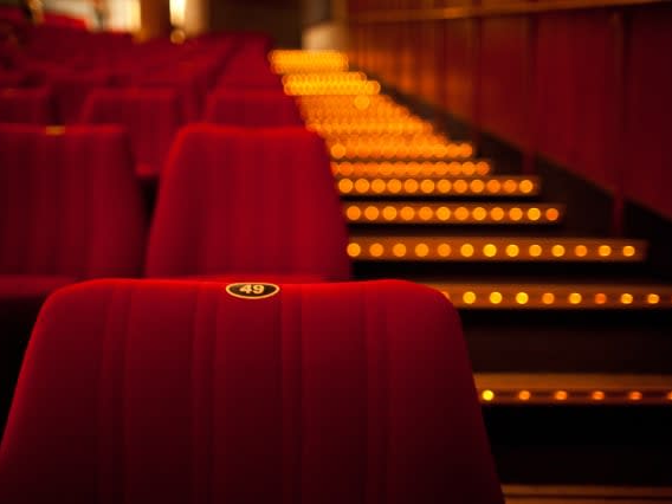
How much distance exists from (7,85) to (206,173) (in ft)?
6.89

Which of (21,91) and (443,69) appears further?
(443,69)

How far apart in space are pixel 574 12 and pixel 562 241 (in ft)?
3.35

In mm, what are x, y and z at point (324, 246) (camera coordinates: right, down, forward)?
(-22, -11, 1696)

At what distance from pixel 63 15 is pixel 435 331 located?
1799cm

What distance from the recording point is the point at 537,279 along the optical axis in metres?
2.20

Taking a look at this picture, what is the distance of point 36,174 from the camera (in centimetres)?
179

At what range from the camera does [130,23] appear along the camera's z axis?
1899 cm

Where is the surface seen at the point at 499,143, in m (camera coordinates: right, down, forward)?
(0.64, -0.42, 3.35)

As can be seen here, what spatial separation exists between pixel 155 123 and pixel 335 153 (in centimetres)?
80

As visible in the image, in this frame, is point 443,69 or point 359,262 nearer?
point 359,262

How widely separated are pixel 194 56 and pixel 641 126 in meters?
4.42

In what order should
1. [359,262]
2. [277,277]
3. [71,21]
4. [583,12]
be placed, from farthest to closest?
[71,21], [583,12], [359,262], [277,277]

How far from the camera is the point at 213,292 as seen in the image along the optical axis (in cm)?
81

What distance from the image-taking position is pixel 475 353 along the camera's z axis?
73.2 inches

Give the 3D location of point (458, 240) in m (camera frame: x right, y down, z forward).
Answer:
(0.33, -0.03, 2.30)

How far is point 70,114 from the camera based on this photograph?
336 centimetres

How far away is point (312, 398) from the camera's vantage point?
30.5 inches

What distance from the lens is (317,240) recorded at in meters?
1.71

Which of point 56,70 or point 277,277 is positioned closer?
point 277,277

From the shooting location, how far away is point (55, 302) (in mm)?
785

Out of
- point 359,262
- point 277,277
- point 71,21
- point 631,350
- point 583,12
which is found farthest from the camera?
point 71,21

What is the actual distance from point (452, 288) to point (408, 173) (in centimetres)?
106
